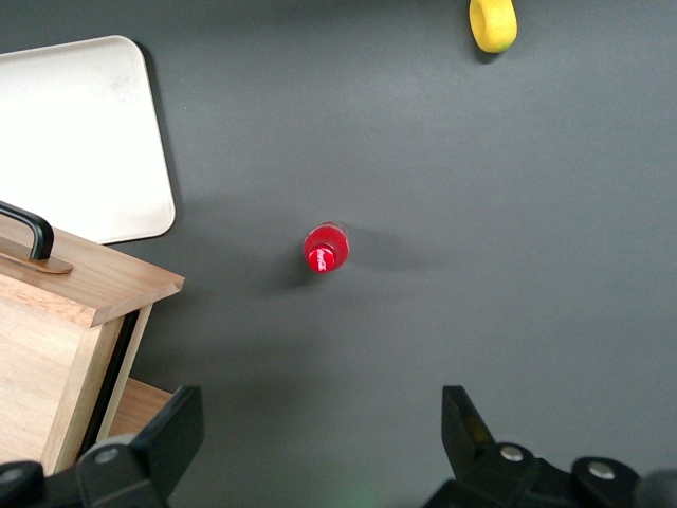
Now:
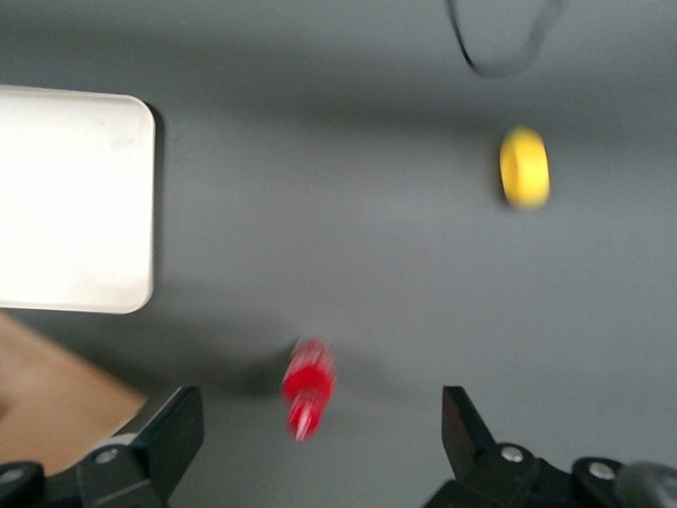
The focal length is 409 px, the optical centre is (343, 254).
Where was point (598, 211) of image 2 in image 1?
[576, 46]
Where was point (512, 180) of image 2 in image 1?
[482, 29]
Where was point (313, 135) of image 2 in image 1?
[288, 35]
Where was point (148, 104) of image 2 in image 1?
[134, 40]
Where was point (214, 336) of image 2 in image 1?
[240, 241]
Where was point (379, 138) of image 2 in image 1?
[349, 23]
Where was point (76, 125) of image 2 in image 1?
[76, 75]
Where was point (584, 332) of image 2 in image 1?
[583, 169]
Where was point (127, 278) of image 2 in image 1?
[152, 205]
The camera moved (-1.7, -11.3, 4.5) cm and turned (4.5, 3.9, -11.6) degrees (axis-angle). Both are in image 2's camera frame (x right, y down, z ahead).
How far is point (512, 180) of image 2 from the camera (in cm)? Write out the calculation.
Match in image 1: (482, 29)
Lens distortion: small
Without the rotation = (482, 29) rotated by (-4.5, -3.9, 11.6) degrees = (484, 101)
Disparity in y = 101 - 180 = -79 px
Pixels from centre = 101 - 254 = -153 px
Depth = (focal length × move down - pixels from centre × move ahead) / disparity = (409 × (-11.3) - (-153) × 4.5) / (-79) = (-4621.7 - (-688.5)) / (-79) = -3933.2 / (-79) = 49.8 cm
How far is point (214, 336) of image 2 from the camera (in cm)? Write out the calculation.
Match in image 1: (240, 241)
Lens distortion: small
Without the rotation = (240, 241) rotated by (-4.5, -3.9, 11.6) degrees = (212, 249)
Disparity in y = 249 - 336 = -87 px
Pixels from centre = 249 - 254 = -5 px
Depth = (focal length × move down - pixels from centre × move ahead) / disparity = (409 × (-11.3) - (-5) × 4.5) / (-87) = (-4621.7 - (-22.5)) / (-87) = -4599.2 / (-87) = 52.9 cm
